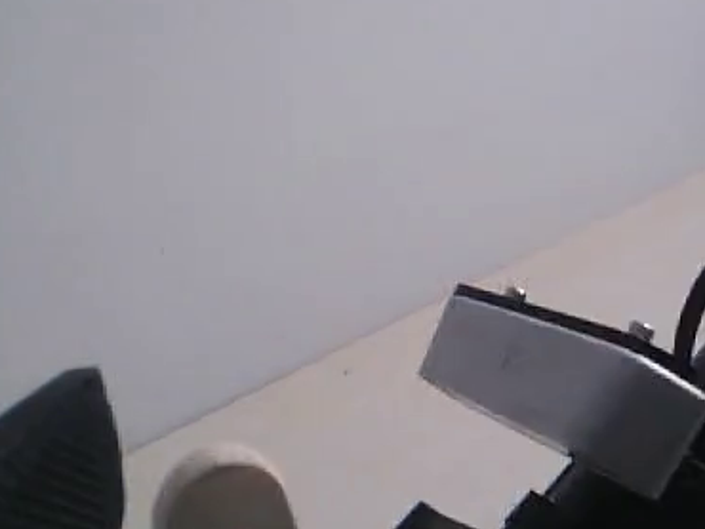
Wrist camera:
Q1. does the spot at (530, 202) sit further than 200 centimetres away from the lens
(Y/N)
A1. N.

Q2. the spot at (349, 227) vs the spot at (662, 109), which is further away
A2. The spot at (662, 109).

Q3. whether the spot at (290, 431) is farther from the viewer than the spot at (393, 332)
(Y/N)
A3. N.

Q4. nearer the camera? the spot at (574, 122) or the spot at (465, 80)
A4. The spot at (465, 80).

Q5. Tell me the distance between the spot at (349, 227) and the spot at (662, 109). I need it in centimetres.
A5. 33.6 centimetres.

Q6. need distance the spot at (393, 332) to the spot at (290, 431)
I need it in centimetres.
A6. 12.5 centimetres.

